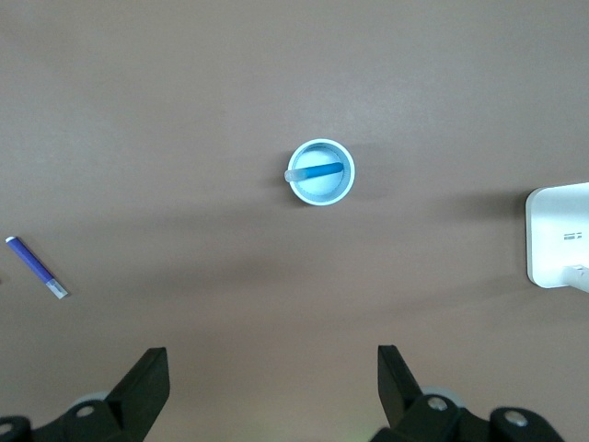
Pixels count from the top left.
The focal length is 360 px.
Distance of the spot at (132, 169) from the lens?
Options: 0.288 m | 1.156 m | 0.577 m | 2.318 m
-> 0.577 m
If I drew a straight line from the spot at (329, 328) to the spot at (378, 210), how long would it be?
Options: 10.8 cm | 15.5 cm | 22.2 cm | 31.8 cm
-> 22.2 cm
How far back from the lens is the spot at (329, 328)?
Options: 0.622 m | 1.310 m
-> 0.622 m
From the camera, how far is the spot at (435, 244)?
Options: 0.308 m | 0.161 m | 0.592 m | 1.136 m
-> 0.592 m
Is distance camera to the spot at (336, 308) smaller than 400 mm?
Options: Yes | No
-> No
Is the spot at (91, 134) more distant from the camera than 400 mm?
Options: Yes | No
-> Yes
